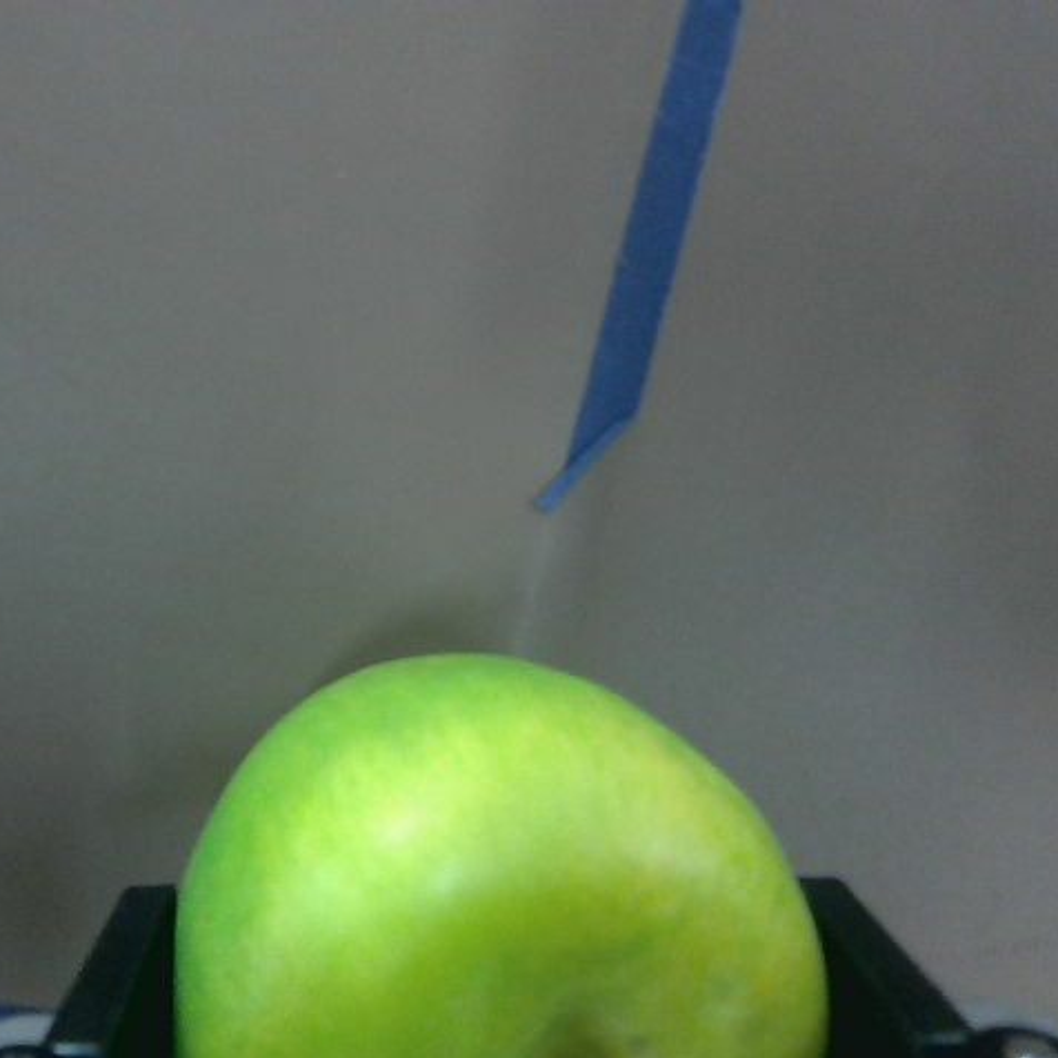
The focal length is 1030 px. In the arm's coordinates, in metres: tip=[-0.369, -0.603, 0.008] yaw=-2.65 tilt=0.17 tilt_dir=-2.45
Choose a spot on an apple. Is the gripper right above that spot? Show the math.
Apple: pixel (467, 865)
Going straight down, the gripper lands at: (455, 868)
Gap right in the image ≈ -0.012 m
Gap up in the image ≈ 0.027 m
Image right, in the arm's axes = (cos(yaw), sin(yaw)) = (cos(-2.65), sin(-2.65)) = (-0.882, -0.472)
Image up, in the arm's axes = (-sin(yaw), cos(yaw)) = (0.472, -0.882)
Move = gap right × image right + gap up × image up = -0.012 × (-0.882, -0.472) + 0.027 × (0.472, -0.882) = (0.023, -0.018) m
Goal = tip + move = (-0.369, -0.603) + (0.023, -0.018) = (-0.346, -0.621) m
Distance to move = √(0.023² + (-0.018)²) = 0.029 m
Lined up (within 0.02 m)? 0.029 ≥ 0.02, so no
